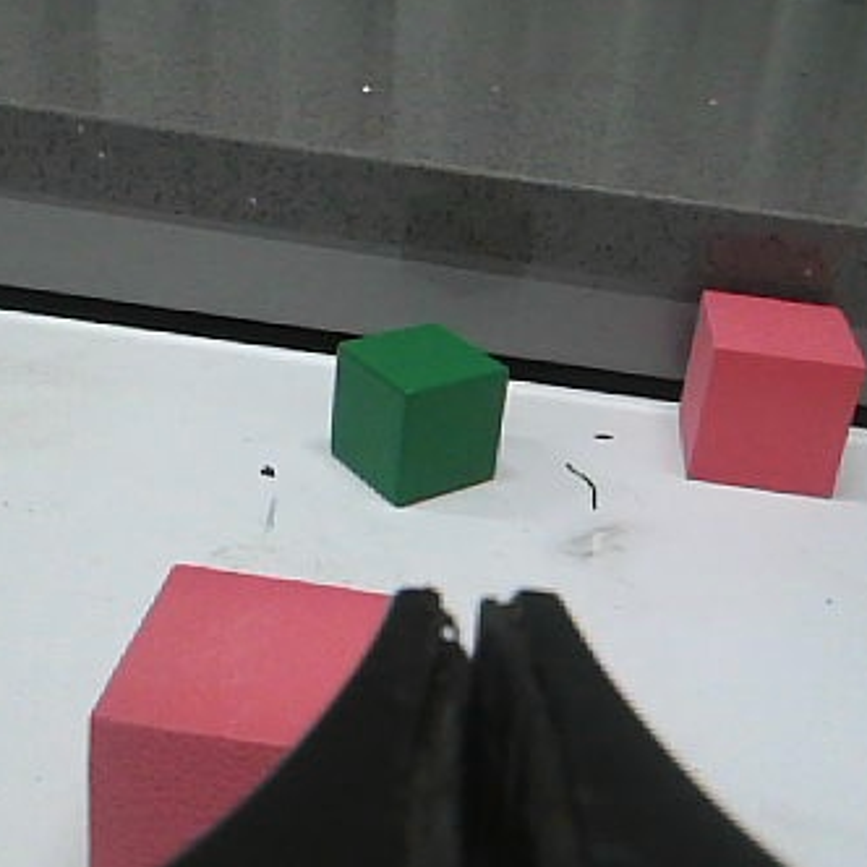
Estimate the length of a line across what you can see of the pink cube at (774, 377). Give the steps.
Actual span ≈ 7.8 cm
Edge pixels: (760, 485), (784, 301)
Span in pixels = √((784 − 760)² + (485 − 301)²) = 186 px
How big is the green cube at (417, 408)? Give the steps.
Actual span ≈ 7.2 cm
Edge pixels: (409, 503), (426, 324)
Span in pixels = √((426 − 409)² + (503 − 324)²) = 180 px
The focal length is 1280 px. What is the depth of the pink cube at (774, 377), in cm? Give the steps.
Depth = focal length × actual span / span in pixels = 1280 × 7.8 / 186 = 53.7 cm
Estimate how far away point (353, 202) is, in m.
0.560
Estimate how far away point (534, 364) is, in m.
0.590
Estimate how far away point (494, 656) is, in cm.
11.5
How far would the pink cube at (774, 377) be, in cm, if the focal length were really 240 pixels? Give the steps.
Depth = focal length × actual span / span in pixels = 240 × 7.8 / 186 = 10.1 cm
